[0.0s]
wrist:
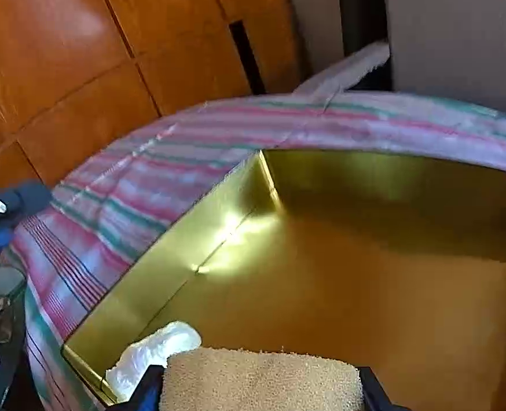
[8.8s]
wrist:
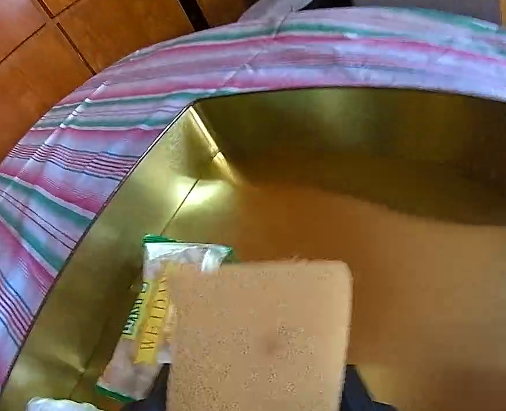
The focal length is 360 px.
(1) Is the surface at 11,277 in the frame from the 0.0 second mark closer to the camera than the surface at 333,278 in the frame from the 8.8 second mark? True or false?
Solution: false
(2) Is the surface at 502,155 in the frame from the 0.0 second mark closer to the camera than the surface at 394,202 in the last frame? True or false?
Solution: false
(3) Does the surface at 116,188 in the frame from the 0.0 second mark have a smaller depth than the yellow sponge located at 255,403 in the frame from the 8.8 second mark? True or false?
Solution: false
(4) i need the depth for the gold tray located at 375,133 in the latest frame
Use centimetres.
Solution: about 20.8 centimeters
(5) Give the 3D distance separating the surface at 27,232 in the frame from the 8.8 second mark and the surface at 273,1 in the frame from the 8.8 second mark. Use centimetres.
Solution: about 56.8 centimeters
